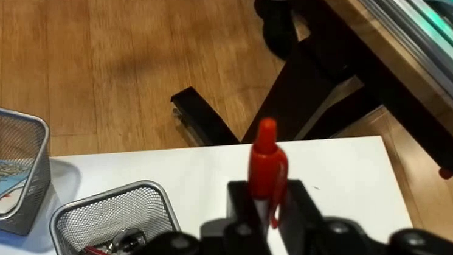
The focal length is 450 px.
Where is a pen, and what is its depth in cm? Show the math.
Position in the image: (267, 166)
Edge pixels: (248, 174), (286, 177)
Apparent size = sqrt((286 - 248)**2 + (177 - 174)**2) = 38 px
Real size ~ 1.3 cm
Depth = focal length * real size / apparent size = 450 * 1.3 / 38 = 15.4 cm
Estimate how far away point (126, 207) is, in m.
0.404
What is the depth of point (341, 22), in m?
0.648
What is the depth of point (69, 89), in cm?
135.5
